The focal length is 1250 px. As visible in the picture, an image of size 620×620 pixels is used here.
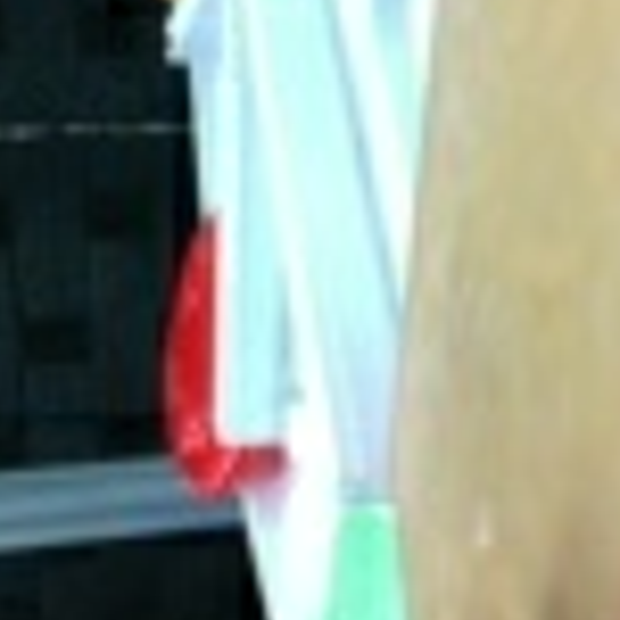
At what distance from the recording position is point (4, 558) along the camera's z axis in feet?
2.50

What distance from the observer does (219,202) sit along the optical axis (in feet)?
0.96

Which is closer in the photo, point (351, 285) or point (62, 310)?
point (351, 285)

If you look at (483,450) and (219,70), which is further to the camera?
(219,70)

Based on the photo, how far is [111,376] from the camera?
29.14 inches

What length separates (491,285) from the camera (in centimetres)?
7.6

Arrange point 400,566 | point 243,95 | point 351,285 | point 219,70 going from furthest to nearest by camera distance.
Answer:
point 219,70 > point 243,95 > point 351,285 > point 400,566

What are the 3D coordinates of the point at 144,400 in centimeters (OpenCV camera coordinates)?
(-9.8, 5.4, 75.2)

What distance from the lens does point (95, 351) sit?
0.73 meters

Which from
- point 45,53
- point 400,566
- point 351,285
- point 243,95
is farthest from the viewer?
point 45,53

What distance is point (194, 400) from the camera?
0.28 m

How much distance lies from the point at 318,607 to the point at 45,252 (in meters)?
0.49

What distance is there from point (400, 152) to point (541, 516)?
0.10 metres

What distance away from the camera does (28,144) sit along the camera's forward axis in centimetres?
66.8

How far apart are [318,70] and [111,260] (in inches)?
21.98

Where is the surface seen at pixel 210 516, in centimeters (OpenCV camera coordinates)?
(-4.5, 9.4, 57.6)

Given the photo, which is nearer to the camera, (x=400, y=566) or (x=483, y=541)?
(x=483, y=541)

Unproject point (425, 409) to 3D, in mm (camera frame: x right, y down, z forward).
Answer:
(10, 8, 106)

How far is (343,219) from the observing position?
148 mm

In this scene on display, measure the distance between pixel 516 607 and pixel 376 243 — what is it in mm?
84

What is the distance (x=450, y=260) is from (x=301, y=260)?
2.05 inches

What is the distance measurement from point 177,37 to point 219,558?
57.0 centimetres

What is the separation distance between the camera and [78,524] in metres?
0.56
